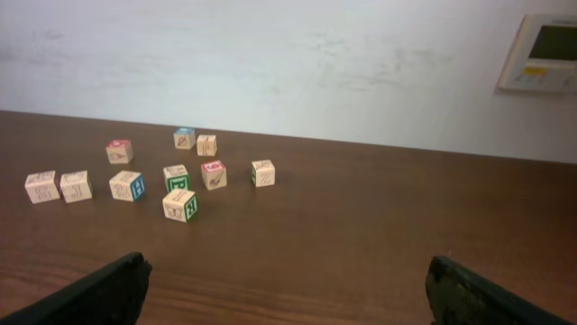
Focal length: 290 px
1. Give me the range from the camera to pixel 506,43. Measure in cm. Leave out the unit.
50.5
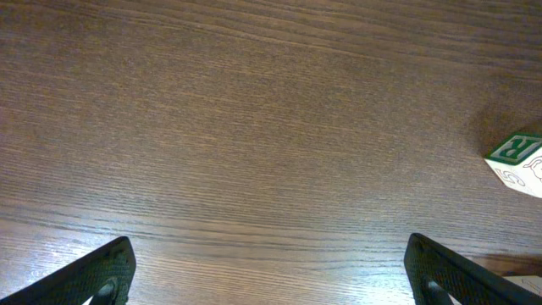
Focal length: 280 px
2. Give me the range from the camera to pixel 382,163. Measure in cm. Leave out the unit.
20.9
